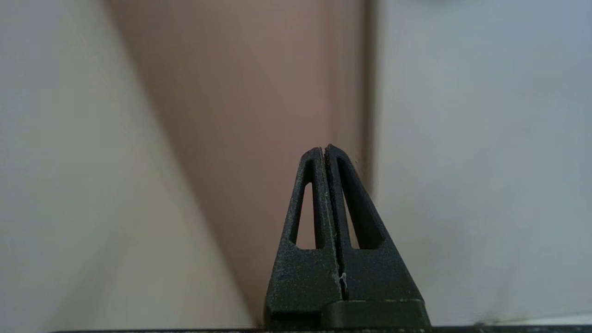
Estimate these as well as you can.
- What's the distance to the spot at (351,81) from the camera position? Use cm.
- 43.8 cm.
- Check the photo: how much farther is the spot at (403,142) than the spot at (46,207)? Use cm.
- 17.6 cm.
- From the camera's point of view, is the spot at (450,314) more than 40 cm away? Answer yes or no.
- Yes.
- What's the camera depth reading for the spot at (167,198)? Use cm.
- 42.4 cm.
- Guess how far the spot at (53,198) is from the lens. Use cm.
- 24.2 cm.
- Give me the depth of the spot at (352,107). Use cm.
- 46.0 cm.
